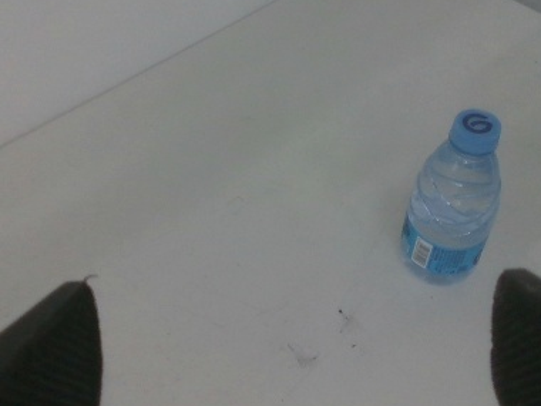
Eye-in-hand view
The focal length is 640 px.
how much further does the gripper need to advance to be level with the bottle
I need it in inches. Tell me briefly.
About 12.2 in.
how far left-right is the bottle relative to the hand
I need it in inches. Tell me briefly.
It's 4.8 in right.
